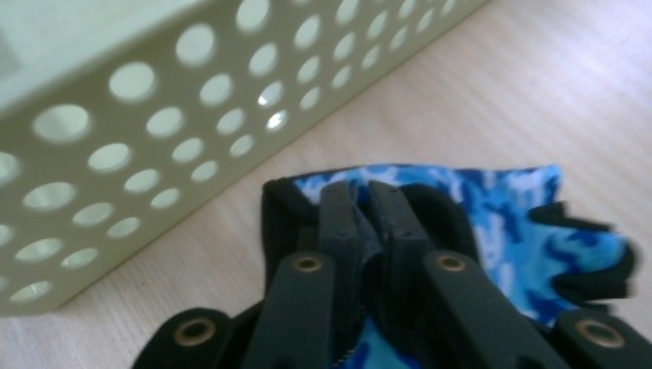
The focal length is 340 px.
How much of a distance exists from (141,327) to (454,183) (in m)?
0.125

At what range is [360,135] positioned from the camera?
0.146 m

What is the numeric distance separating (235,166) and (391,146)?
6.5 cm

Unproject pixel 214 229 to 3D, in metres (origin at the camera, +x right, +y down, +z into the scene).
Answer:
(-0.043, 0.017, 0.131)

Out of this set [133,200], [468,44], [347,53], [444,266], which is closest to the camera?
[444,266]

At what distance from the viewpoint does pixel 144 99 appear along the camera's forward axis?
75mm

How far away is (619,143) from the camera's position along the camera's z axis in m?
0.145

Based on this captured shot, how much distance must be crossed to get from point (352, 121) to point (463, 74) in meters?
0.058

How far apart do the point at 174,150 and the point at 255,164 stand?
0.044m

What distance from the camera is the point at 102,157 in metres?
0.079

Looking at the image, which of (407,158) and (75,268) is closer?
(75,268)

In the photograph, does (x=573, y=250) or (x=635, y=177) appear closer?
(x=573, y=250)

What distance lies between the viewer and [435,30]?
0.527 feet

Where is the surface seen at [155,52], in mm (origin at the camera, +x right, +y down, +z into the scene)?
(-34, -27, 68)

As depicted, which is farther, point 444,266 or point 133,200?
point 133,200

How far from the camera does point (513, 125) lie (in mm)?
148

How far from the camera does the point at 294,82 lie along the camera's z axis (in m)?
0.111

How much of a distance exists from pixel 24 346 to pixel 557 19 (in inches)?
10.52

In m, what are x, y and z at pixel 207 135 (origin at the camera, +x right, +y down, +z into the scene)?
(-0.035, -0.015, 0.101)

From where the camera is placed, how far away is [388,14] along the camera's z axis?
0.120 meters

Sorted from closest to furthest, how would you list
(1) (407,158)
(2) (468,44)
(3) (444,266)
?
(3) (444,266)
(1) (407,158)
(2) (468,44)

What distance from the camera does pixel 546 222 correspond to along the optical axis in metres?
0.123

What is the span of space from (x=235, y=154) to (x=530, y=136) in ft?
0.405
